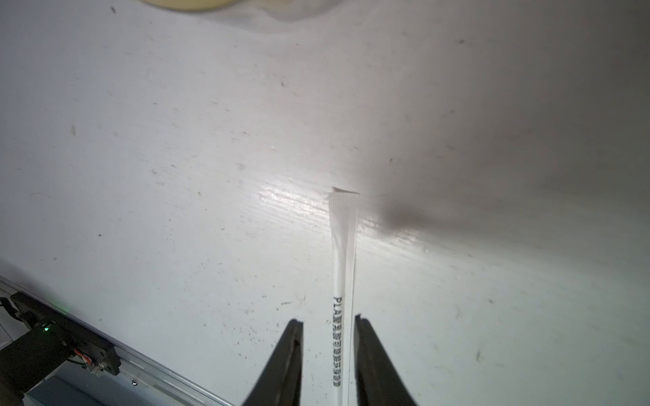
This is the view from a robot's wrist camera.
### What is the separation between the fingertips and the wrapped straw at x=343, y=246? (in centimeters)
4.2cm.

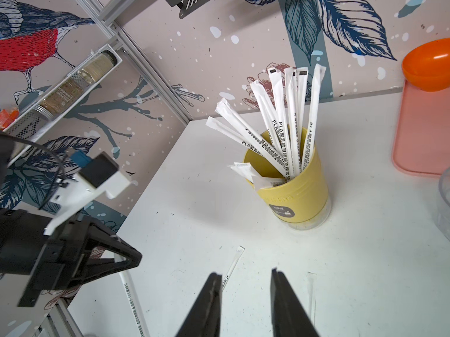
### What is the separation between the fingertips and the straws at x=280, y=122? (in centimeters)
24.1cm.

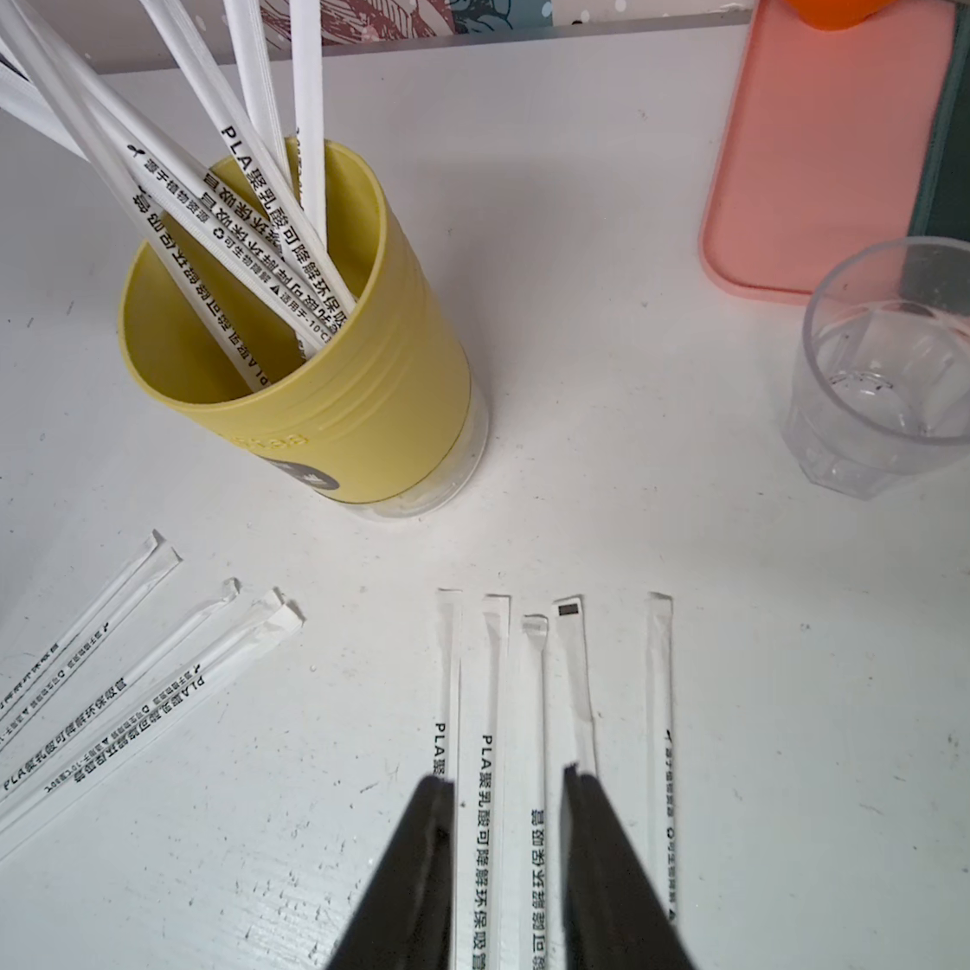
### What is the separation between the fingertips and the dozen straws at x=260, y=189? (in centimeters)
23.6cm.

